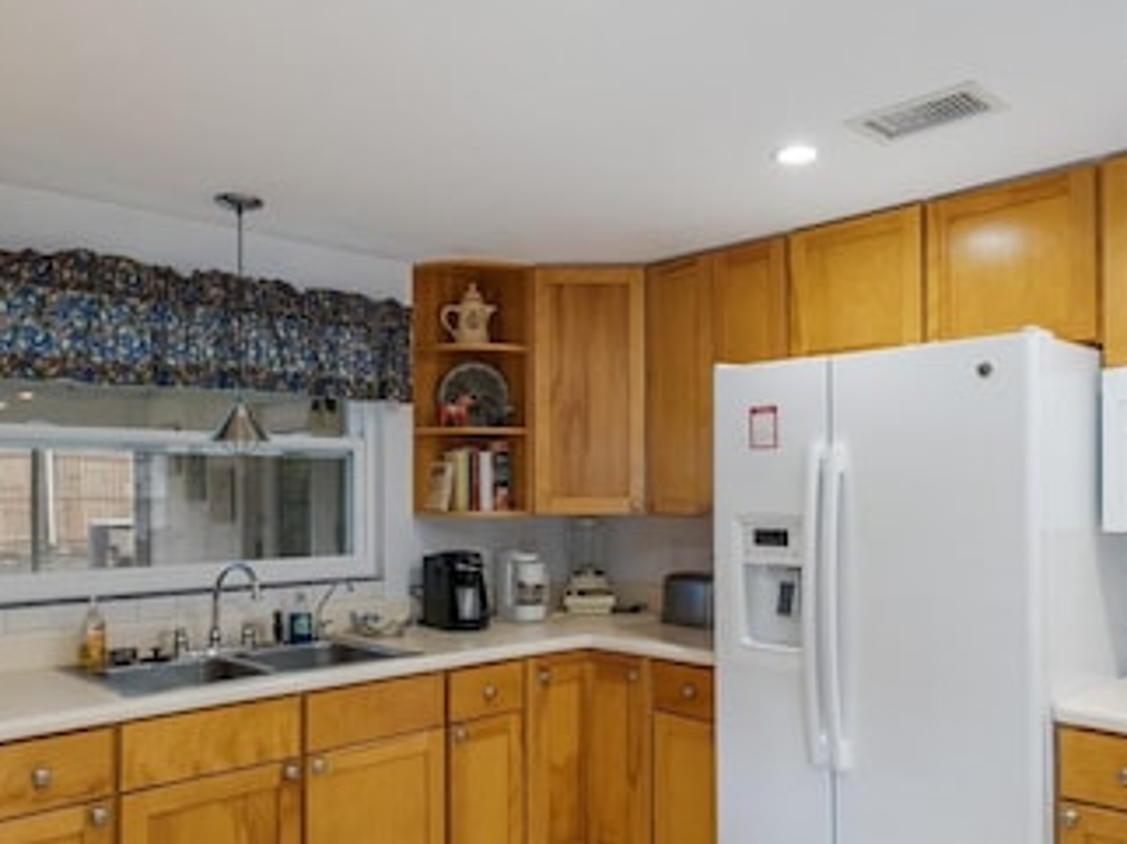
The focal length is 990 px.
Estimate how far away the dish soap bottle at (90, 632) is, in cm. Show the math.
Opposite edges: (92, 600), (92, 672)
Actual span ≈ 19.5 cm
Span in the image = 672 - 600 = 72 px
Depth = focal length · actual span / span in the image = 990 · 19.5 / 72 = 268.1 cm
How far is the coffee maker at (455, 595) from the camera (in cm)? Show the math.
Opposite edges: (455, 549), (455, 630)
Actual span ≈ 28.3 cm
Span in the image = 630 - 549 = 81 px
Depth = focal length · actual span / span in the image = 990 · 28.3 / 81 = 345.9 cm
